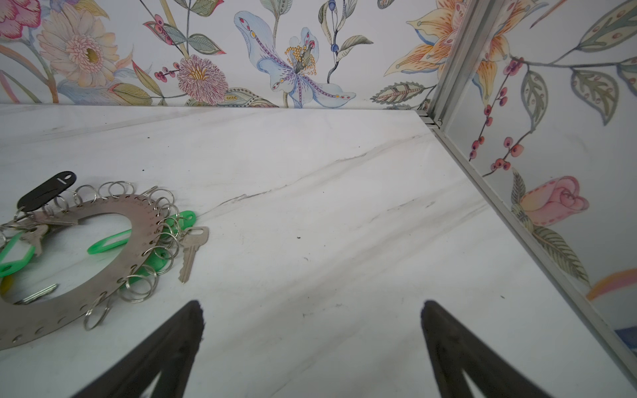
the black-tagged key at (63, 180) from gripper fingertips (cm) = 29.4
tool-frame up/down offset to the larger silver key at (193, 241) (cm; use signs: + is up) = -5.2
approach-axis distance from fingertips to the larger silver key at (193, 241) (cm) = 11.0
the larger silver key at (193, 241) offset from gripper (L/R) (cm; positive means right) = -11.0
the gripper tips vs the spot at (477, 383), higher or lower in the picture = higher
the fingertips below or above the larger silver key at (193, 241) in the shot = below
